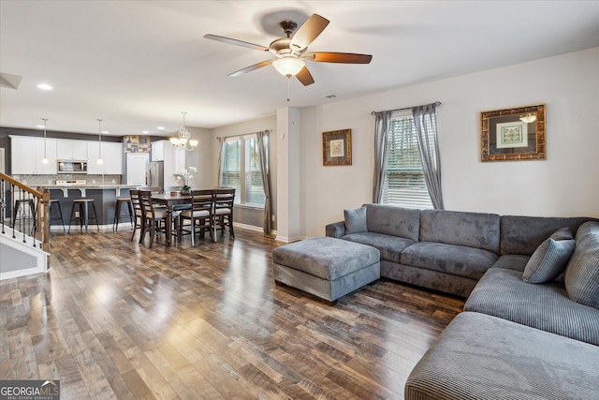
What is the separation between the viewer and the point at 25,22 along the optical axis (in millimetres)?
2596

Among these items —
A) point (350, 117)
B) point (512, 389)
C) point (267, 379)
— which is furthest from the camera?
point (350, 117)

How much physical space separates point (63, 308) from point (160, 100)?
11.7 ft

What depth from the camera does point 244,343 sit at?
234 centimetres

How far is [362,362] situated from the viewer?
2104mm

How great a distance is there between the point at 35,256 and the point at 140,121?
4.12m

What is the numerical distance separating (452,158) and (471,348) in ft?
10.5

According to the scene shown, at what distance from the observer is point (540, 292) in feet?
7.09

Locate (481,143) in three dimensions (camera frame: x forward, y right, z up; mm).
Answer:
(3887, 2300, 710)

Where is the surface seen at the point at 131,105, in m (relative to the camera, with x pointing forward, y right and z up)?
(5.57, -3.04, 1.71)

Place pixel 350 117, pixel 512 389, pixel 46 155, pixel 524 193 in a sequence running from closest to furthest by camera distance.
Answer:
pixel 512 389, pixel 524 193, pixel 350 117, pixel 46 155

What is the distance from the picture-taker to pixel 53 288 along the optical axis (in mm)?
3461

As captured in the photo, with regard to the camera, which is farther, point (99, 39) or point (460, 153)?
point (460, 153)

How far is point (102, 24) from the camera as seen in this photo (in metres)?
2.64

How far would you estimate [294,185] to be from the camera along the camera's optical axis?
19.7ft

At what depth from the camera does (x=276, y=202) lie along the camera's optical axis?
675 cm

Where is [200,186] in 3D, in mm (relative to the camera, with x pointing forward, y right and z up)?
(8438, -2709, 359)

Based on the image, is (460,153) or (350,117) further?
(350,117)

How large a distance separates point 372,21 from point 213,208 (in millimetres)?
4306

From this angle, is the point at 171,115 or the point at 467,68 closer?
the point at 467,68

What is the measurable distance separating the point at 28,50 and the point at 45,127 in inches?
250

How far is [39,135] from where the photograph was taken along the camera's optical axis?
28.1ft

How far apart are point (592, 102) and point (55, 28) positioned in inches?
206
